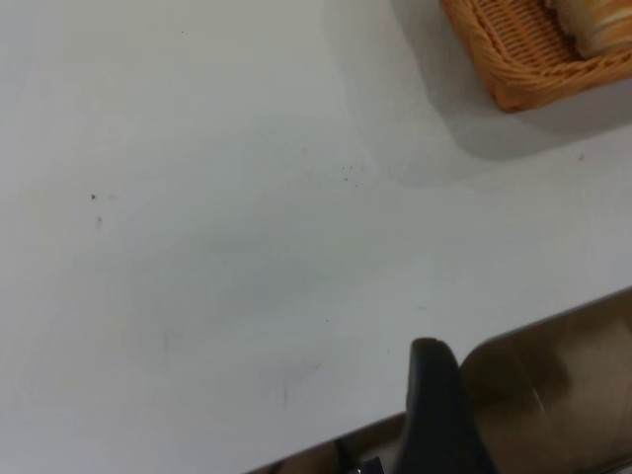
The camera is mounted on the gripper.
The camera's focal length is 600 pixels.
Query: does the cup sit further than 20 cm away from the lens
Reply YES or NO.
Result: Cup not found
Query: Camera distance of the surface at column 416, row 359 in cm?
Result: 11.5
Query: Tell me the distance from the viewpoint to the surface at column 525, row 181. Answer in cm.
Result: 42.4
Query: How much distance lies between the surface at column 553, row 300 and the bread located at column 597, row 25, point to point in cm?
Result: 19.6
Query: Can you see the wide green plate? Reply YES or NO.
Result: NO
